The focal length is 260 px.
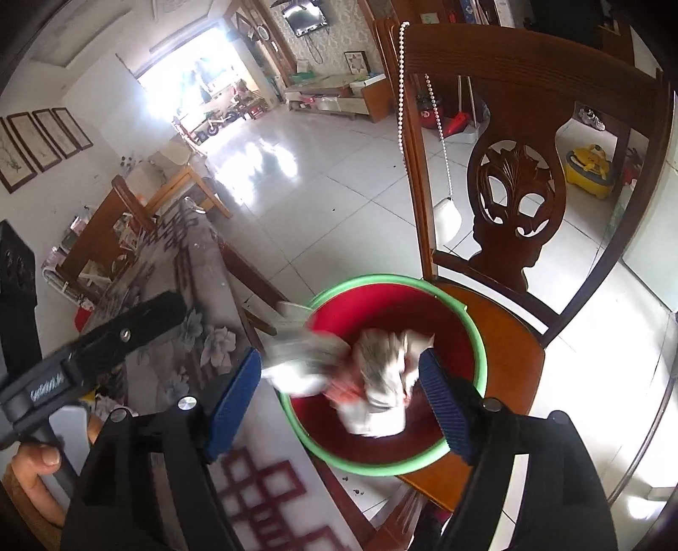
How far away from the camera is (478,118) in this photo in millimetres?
1427

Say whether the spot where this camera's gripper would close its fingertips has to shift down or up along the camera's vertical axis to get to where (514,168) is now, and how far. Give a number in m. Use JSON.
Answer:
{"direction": "up", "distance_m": 0.200}

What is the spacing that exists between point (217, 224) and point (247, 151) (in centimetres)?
143.8

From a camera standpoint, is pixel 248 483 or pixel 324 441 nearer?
pixel 248 483

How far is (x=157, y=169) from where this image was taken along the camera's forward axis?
93.95 inches

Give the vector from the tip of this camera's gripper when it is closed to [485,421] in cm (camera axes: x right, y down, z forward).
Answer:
(4.6, 0.7, -6.3)

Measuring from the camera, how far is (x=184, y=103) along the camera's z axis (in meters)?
3.353

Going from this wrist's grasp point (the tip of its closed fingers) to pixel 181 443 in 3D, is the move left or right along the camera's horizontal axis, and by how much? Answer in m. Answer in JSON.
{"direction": "left", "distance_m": 0.046}

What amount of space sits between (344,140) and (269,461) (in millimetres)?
2335

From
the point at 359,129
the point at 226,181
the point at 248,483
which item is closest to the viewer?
the point at 248,483

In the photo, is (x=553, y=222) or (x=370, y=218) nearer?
(x=553, y=222)

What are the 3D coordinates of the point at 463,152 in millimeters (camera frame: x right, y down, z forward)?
(819, -879, 1418)

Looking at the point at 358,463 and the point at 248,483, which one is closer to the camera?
the point at 248,483

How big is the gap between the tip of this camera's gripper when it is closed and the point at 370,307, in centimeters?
25.7

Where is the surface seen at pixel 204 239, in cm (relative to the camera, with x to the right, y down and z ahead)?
(-26.4, -9.2, 45.9)

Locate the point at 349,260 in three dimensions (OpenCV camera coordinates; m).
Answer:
(0.050, -0.127, 1.276)

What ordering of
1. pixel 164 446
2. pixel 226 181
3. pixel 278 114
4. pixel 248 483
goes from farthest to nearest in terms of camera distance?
pixel 278 114, pixel 226 181, pixel 248 483, pixel 164 446

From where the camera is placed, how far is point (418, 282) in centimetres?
32.0

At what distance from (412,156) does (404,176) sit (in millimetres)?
1222

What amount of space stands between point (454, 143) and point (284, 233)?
1322mm

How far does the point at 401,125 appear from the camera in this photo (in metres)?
0.343

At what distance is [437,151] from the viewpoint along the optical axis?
59.20 inches

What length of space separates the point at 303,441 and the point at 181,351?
201 mm

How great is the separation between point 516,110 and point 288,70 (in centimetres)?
407.5

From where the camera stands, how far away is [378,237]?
4.230ft

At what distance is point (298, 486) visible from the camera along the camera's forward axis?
0.175 m

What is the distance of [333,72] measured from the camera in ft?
7.478
